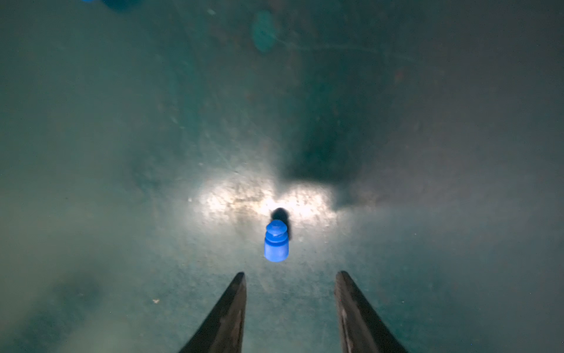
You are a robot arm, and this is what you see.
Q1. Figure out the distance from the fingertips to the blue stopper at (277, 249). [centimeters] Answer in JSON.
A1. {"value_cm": 3.0}

